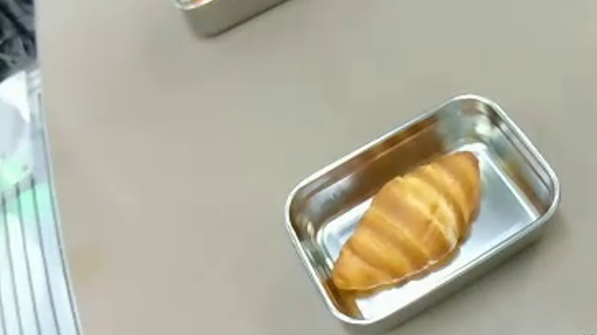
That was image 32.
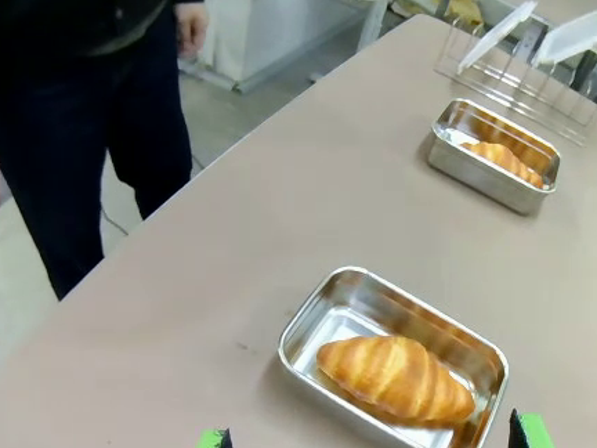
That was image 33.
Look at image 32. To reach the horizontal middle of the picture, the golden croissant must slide left.
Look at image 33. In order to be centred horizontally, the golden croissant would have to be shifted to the left.
